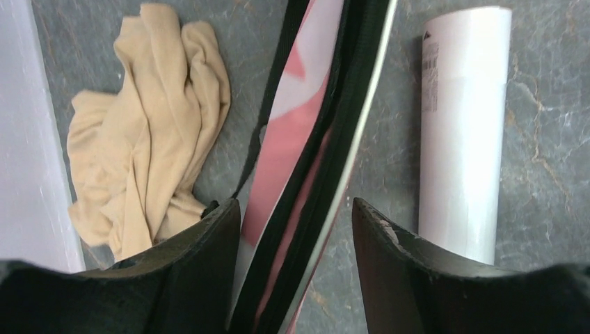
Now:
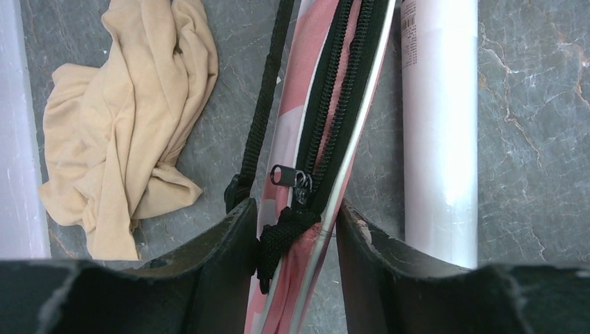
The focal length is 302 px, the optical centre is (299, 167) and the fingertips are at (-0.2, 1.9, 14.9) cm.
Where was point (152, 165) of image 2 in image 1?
[169, 195]
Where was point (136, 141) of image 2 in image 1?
[153, 173]
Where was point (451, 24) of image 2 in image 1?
[477, 71]
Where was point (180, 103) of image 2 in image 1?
[194, 135]
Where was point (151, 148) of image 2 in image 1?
[168, 179]
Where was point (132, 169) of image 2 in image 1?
[151, 198]
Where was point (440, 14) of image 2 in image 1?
[465, 61]
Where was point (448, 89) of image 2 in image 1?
[469, 141]
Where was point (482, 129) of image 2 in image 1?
[506, 168]
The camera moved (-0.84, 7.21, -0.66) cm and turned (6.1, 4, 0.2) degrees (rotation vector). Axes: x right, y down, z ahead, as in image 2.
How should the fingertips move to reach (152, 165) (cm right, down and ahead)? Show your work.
Match in image 1: (169, 195)
Lens distortion: small
With the camera's turn undone = (169, 195) rotated by (-6.1, -4, -0.2) degrees = (141, 230)
Shift in y = 230 - 165 = 65 px
Pixels from centre = 230 - 167 = 63 px
Depth = (focal length * move down - pixels from centre * move ahead) / shift = (302 * 7.21 - 63 * (-0.66)) / 65 = (2177.42 - (-41.58)) / 65 = 2219 / 65 = 34.1 cm
Right of the camera ~ -16.9 cm
Down from the camera ~ -0.2 cm
From the fingertips = (right, down, depth) - fingertips = (-16.9, -0.2, 34.1) - (-0.2, 1.9, 14.9) = (-16.7, -2.1, 19.2) cm
Would closing now pinch that exact spot? no
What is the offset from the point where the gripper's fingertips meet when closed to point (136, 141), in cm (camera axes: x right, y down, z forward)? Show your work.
Match in image 1: (153, 173)
Lens distortion: small
With the camera's turn undone = (153, 173) rotated by (-6.1, -4, -0.2) degrees = (125, 207)
Shift in y = 207 - 141 = 66 px
Pixels from centre = 207 - 167 = 40 px
Depth = (focal length * move down - pixels from centre * move ahead) / shift = (302 * 7.21 - 40 * (-0.66)) / 66 = (2177.42 - (-26.4)) / 66 = 2203.82 / 66 = 33.4 cm
Right of the camera = (x - centre x) * depth / focal length = (136 - 299) * 33.4 / 302 = -18.0 cm
Down from the camera = (y - centre y) * depth / focal length = (141 - 167) * 33.4 / 302 = -2.9 cm
From the fingertips = (right, down, depth) - fingertips = (-18.0, -2.9, 33.4) - (-0.2, 1.9, 14.9) = (-17.8, -4.8, 18.5) cm
Would closing now pinch that exact spot? no
